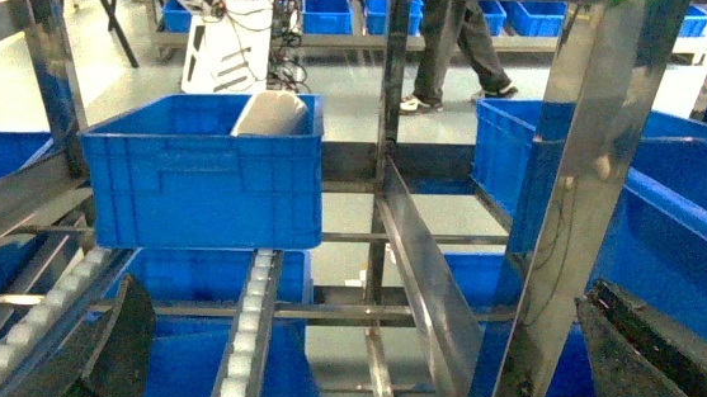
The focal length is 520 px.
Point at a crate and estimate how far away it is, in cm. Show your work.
Location: (179, 184)
Opposite edges: (90, 170), (320, 172)
Size in the image = sqrt((320 - 90)**2 + (172 - 170)**2) = 230 px
Actual size ~ 30.1 cm
Distance = focal length * actual size / size in the image = 520 * 30.1 / 230 = 68.1 cm
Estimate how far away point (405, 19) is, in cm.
93.6
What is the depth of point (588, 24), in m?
0.24
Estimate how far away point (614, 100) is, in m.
0.25
